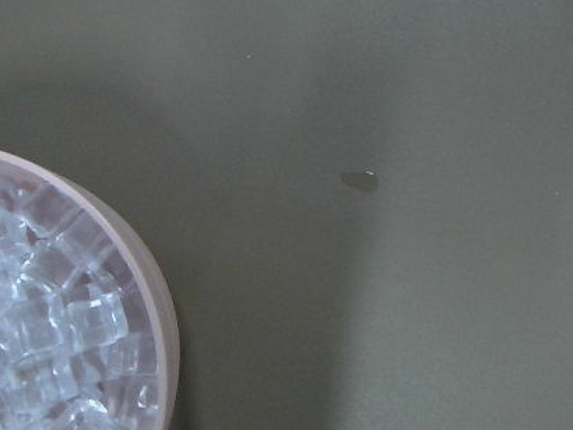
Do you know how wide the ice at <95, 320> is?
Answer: I'd put it at 25 mm.
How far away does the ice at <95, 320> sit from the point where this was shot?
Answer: Roughly 309 mm from the viewpoint.
